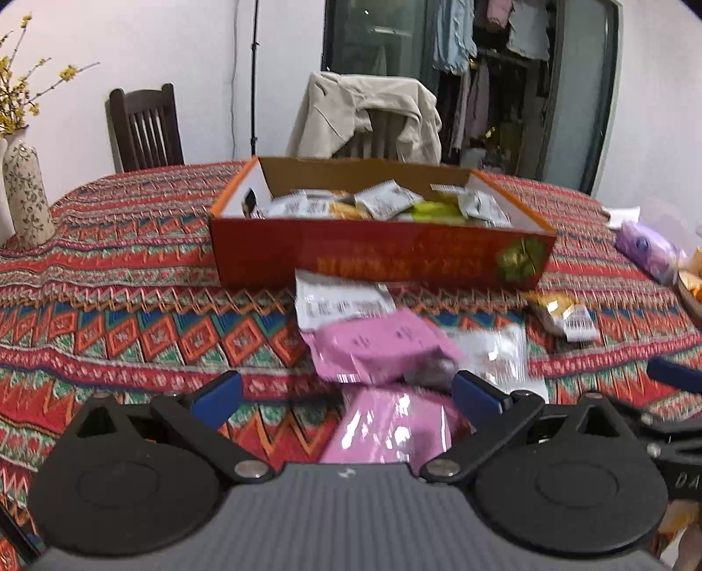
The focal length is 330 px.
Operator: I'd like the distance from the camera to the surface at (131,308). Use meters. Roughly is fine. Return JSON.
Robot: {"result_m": 0.25}
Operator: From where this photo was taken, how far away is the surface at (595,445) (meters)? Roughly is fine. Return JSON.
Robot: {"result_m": 0.05}
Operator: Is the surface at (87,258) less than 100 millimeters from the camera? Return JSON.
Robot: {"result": false}
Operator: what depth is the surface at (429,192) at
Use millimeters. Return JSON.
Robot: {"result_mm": 466}
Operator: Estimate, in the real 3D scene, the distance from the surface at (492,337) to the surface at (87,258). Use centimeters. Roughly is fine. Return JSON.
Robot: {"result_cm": 44}
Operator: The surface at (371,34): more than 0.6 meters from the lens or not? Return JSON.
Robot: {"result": true}
